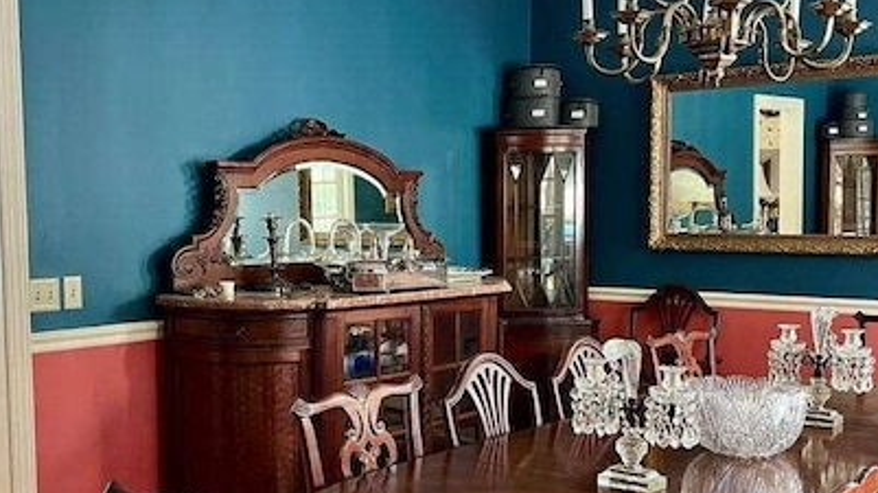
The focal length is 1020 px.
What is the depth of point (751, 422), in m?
2.531
